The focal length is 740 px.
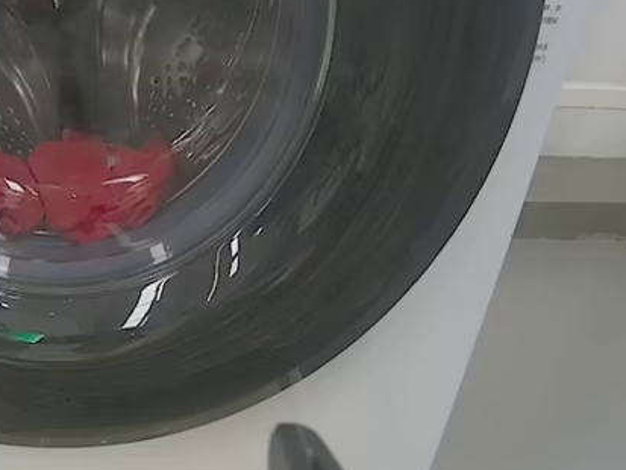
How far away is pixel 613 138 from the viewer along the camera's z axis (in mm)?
1754

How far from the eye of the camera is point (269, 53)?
45.7 cm

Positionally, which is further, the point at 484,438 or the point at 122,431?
the point at 484,438

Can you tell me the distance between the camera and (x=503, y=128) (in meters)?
0.438

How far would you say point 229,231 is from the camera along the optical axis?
18.95 inches

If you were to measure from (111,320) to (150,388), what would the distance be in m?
0.051

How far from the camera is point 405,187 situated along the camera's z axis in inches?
17.42

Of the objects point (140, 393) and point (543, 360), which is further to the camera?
point (543, 360)

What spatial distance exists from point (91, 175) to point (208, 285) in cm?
13.0

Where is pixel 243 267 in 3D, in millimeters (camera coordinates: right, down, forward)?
(-41, 20, 460)

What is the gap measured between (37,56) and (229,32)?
12.5cm

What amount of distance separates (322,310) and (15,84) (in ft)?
0.826

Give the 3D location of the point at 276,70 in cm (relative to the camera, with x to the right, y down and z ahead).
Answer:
(-2.3, -9.3, 46.0)

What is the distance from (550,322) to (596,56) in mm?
617

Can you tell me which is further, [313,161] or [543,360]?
[543,360]

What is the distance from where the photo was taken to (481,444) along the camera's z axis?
3.053ft

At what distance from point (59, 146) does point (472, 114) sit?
0.271m

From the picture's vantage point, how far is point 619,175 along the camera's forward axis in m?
1.678

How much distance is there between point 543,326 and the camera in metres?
1.234

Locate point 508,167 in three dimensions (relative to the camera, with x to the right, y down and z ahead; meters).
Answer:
(0.116, -0.038, 0.511)

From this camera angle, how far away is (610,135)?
5.744 ft
